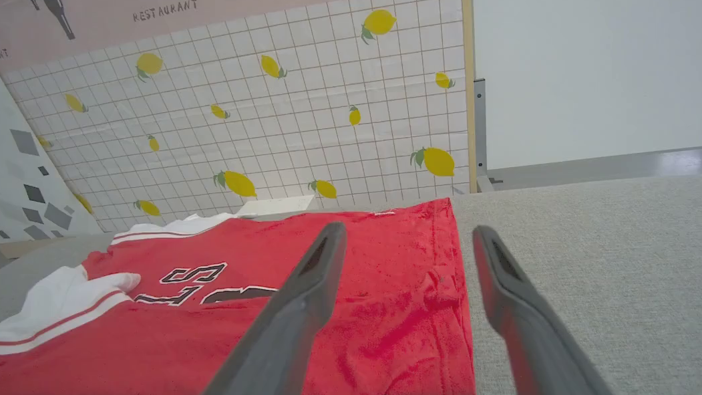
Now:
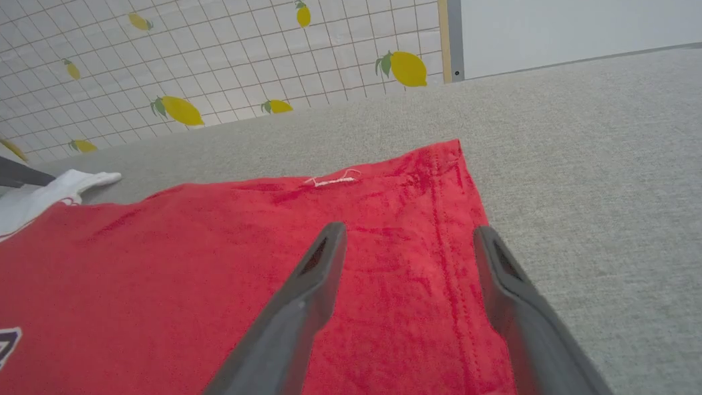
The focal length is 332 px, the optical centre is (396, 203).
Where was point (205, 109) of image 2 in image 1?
[259, 183]
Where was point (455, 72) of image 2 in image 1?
[479, 164]
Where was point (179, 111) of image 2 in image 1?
[237, 184]
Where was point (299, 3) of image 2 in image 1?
[352, 107]
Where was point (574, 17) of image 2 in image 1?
[585, 123]
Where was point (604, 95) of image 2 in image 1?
[603, 218]
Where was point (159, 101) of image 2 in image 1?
[221, 175]
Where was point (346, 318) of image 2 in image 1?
[420, 378]
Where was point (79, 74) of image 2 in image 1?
[159, 147]
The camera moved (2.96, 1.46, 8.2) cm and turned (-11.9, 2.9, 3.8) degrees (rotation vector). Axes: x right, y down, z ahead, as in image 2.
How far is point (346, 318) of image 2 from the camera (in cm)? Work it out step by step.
Same point in image 1: (420, 378)
Lens distortion: small
Without the rotation = (420, 378) rotated by (11.9, -2.9, -3.8) degrees = (410, 296)
Disparity in x = 410 - 346 = 64 px
Pixels from centre = 410 - 396 = 14 px
Depth = (focal length × move right - pixels from centre × move ahead) / disparity = (332 × 2.96 - 14 × 8.2) / 64 = (982.72 - 114.8) / 64 = 867.92 / 64 = 13.6 cm
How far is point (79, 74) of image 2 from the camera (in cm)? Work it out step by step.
Same point in image 1: (159, 147)
Lens distortion: too large to triangulate
Estimated depth ≈ 77.6 cm
